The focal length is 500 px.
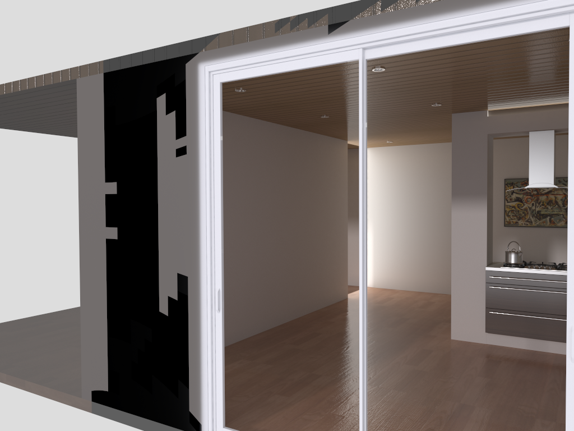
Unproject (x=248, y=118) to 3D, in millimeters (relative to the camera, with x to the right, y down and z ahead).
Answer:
(-475, -1185, 6058)

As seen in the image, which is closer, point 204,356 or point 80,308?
point 204,356

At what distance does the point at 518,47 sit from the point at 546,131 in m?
2.45

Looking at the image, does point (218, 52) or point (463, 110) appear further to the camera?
point (463, 110)

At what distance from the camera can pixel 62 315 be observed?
7.35 metres

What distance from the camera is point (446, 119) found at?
6.31m

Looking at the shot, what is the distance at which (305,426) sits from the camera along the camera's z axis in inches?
145

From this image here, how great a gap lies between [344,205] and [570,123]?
611cm

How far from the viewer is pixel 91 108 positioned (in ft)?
13.4

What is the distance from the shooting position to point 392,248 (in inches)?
370

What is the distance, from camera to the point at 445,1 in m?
2.57

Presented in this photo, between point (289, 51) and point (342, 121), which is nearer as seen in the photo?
point (289, 51)

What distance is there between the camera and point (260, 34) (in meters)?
3.18

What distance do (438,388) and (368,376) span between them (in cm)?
65

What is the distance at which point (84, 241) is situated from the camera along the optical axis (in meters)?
4.16

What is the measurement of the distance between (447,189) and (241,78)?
21.0ft

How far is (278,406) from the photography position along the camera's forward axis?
4040 millimetres

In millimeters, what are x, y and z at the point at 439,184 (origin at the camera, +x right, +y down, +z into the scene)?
(2730, -558, 8919)

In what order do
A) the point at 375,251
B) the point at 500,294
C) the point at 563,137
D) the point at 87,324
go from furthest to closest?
1. the point at 375,251
2. the point at 563,137
3. the point at 500,294
4. the point at 87,324

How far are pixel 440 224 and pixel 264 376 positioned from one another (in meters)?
5.31

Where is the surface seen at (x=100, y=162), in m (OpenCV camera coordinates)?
(-1.52, -0.43, 4.03)

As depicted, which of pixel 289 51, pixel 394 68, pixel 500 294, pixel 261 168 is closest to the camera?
pixel 289 51

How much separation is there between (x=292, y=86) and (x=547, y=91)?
2.45 meters
